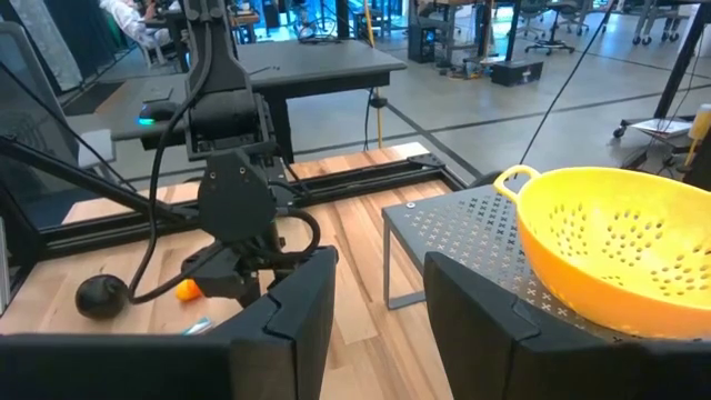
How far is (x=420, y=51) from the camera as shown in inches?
203.75

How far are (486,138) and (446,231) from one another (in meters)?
2.899

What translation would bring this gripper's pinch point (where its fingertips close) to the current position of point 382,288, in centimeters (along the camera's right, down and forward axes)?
(3.1, 10.0, 39.1)

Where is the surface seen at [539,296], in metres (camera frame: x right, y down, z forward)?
(0.148, 0.074, 0.283)

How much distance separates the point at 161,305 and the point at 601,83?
4.918m

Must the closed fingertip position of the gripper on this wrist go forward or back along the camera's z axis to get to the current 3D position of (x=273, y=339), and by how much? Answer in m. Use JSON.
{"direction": "back", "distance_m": 0.052}

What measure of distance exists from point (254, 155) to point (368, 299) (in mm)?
252

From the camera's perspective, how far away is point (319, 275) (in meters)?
0.085

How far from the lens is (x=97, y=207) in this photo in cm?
70.1

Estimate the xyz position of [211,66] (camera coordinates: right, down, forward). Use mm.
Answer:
(-136, -132, 348)

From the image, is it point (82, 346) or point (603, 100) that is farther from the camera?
point (603, 100)

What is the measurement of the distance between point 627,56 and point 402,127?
155.43 inches

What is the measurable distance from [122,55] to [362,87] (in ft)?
20.851

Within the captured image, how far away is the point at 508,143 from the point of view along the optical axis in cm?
288.5

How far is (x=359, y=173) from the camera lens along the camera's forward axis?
2.442 feet

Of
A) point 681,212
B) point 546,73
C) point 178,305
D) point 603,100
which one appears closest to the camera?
point 681,212

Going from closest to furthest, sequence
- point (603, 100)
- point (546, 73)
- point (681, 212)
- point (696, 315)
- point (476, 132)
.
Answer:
point (696, 315)
point (681, 212)
point (476, 132)
point (603, 100)
point (546, 73)

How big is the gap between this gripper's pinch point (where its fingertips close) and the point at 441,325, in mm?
25

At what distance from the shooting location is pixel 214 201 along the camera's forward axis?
300mm

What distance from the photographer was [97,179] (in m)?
0.548

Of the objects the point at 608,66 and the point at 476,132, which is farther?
the point at 608,66

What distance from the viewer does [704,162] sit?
1855 mm

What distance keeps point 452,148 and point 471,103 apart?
43.07 inches

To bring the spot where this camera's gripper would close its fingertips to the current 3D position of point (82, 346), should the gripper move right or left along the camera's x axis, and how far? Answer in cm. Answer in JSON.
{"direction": "left", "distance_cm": 3.6}

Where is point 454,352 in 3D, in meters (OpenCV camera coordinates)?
(0.024, 0.035, 0.083)

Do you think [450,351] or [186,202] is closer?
[450,351]

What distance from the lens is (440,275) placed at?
91 mm
